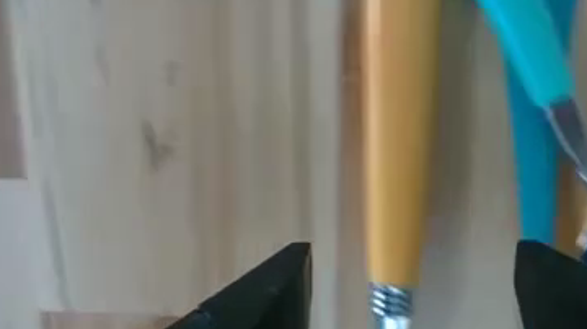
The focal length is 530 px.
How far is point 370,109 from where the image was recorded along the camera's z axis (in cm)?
13.8

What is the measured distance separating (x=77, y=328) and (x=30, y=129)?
0.061 m

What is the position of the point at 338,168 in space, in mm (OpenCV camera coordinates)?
(13, 1, 147)

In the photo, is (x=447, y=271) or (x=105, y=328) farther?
(x=105, y=328)

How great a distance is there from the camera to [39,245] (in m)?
0.168

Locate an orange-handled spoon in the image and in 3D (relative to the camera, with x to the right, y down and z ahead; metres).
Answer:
[398,155], at (0.028, -0.002, 0.138)

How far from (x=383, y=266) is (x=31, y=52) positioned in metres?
0.114

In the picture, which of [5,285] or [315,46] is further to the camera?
[5,285]

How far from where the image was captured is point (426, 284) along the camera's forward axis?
0.488 ft

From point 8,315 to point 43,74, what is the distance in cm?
7.5

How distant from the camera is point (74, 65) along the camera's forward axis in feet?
0.509

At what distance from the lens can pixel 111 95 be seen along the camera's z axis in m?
0.155

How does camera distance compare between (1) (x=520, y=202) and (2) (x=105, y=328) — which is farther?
(2) (x=105, y=328)

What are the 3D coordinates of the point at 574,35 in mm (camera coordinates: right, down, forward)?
(73, -34, 129)

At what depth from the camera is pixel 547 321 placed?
85mm

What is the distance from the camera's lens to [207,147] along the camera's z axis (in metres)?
0.153

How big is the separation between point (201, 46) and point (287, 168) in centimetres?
4.0

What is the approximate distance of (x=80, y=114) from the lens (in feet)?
0.517
